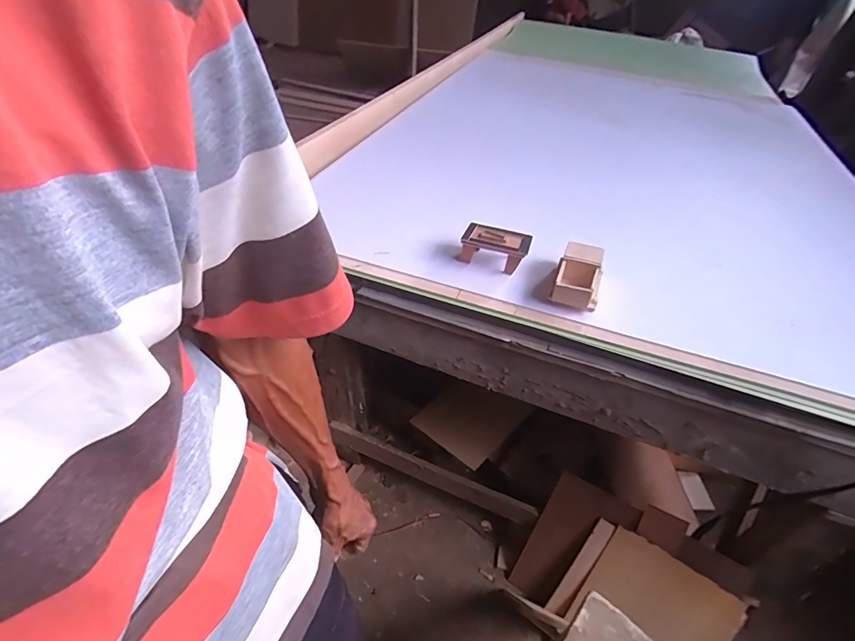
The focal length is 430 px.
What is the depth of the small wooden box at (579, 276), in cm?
69.5
